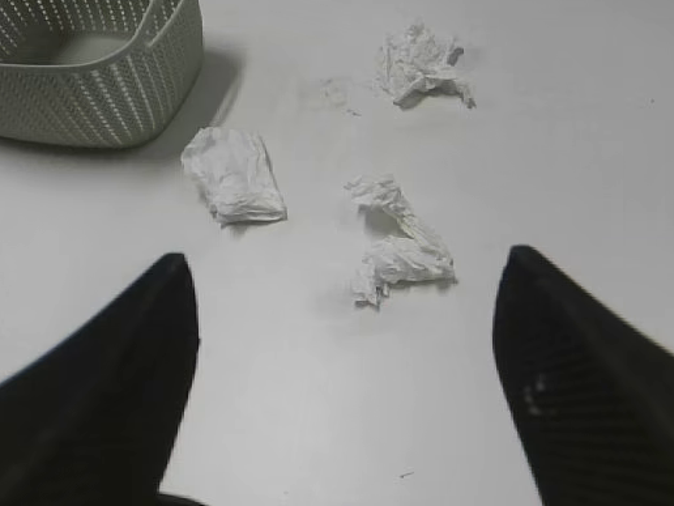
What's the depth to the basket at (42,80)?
About 15.7 inches.
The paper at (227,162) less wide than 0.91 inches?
no
